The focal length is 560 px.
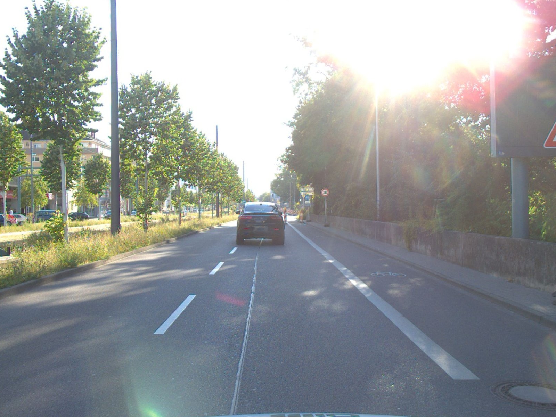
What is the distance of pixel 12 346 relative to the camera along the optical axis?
20.4 ft

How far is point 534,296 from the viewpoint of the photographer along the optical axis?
8.79 m

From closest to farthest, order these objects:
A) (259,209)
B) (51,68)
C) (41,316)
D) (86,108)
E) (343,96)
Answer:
1. (41,316)
2. (51,68)
3. (86,108)
4. (259,209)
5. (343,96)

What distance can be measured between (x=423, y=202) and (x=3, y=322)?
1678 cm

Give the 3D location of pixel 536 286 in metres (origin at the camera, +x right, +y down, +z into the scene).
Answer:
(4.55, 1.30, 9.82)

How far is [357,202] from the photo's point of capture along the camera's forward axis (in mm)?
36517

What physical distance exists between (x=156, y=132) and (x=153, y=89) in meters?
2.05

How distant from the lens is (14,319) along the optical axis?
302 inches

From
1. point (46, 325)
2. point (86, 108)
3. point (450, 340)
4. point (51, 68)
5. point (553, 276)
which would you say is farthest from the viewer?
point (86, 108)

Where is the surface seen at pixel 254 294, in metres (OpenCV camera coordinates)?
(-0.41, 1.45, 9.94)

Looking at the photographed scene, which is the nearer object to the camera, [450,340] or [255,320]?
[450,340]

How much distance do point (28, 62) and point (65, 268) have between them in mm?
5868

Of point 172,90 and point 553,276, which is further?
point 172,90

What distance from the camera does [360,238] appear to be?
25813 millimetres

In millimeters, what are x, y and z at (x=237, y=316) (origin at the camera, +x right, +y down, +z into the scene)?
(-569, 1463, 8018)

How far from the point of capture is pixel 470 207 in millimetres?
19302

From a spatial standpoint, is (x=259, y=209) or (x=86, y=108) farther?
(x=259, y=209)

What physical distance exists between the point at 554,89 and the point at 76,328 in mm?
9827

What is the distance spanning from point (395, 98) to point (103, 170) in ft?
118

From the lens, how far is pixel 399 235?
20.4 metres

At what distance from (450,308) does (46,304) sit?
6.29m

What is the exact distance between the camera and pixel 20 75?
15539 millimetres

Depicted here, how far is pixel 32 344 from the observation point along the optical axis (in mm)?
6290
